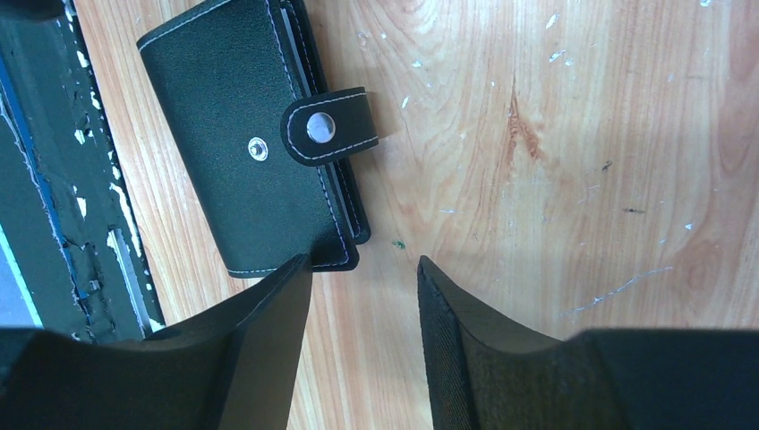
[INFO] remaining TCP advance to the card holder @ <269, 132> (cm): 2.9
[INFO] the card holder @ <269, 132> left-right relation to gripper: left
